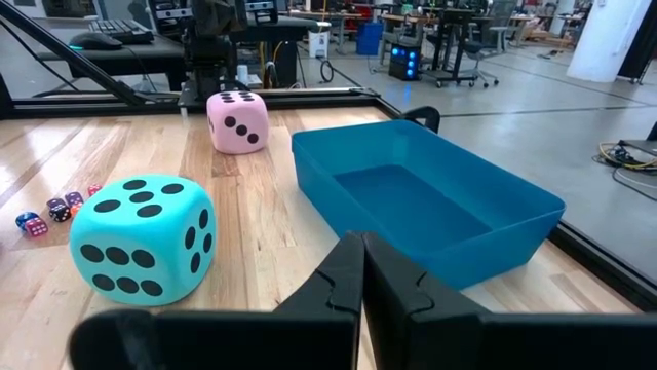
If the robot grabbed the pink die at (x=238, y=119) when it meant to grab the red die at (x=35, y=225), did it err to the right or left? Right
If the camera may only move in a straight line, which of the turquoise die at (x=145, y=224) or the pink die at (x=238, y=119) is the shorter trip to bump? The turquoise die
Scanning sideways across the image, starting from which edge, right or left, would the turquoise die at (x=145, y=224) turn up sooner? Left
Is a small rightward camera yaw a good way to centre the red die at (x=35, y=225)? No
